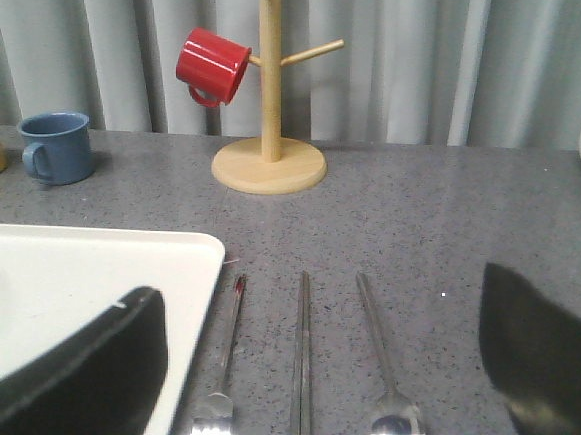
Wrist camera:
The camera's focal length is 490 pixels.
**Question:** Which way is the spoon seen at <396, 415> from the fingertips, left or right, and how far? Tell me briefly.
**Answer:** Best guess: 49 mm to the right.

**Question:** Does the hand have to go higher or lower in its camera image to point at the spoon seen at <396, 415>? Answer in a sentence.
**Answer:** The answer is down.

**Question:** What advance is still needed to bring the fingertips level with the spoon seen at <396, 415>? Tell me briefly.
**Answer:** 160 mm more.

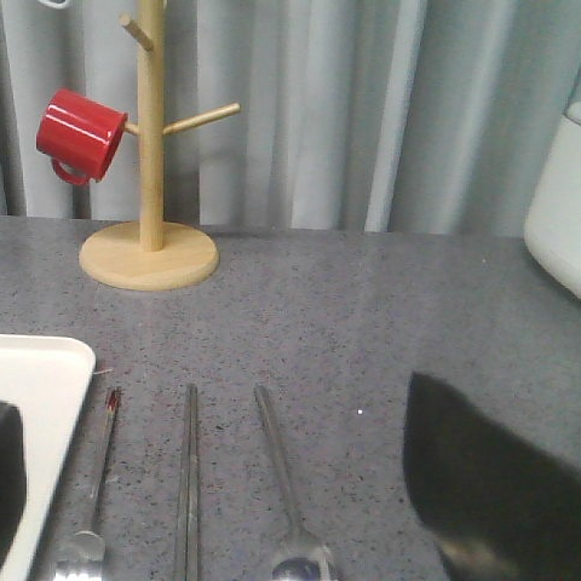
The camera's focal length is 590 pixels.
**Question:** Which way is the spoon seen at <303, 556> from the fingertips, left or right, and how far? Tell me briefly.
**Answer:** Best guess: 49 mm to the right.

**Question:** Does the hand have to go higher or lower in its camera image to point at the spoon seen at <303, 556>? Answer in a sentence.
**Answer:** The answer is down.

**Question:** What advance is still needed to bring the fingertips level with the spoon seen at <303, 556>? Tell me briefly.
**Answer:** 161 mm more.

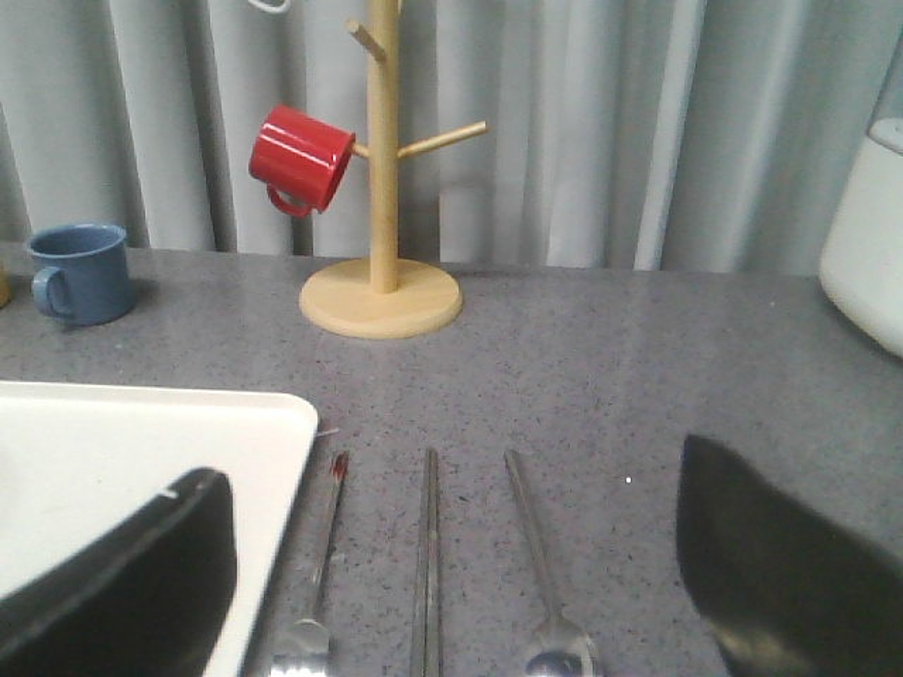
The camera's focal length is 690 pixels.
**Question:** Which way is the spoon seen at <562, 649> from the fingertips, left or right, and how far? Tell me briefly.
**Answer:** Best guess: 50 mm to the right.

**Question:** Does the hand have to go higher or lower in its camera image to point at the spoon seen at <562, 649>? Answer in a sentence.
**Answer:** The answer is down.

**Question:** What advance is still needed to bring the fingertips level with the spoon seen at <562, 649>? Tell me briefly.
**Answer:** 158 mm more.

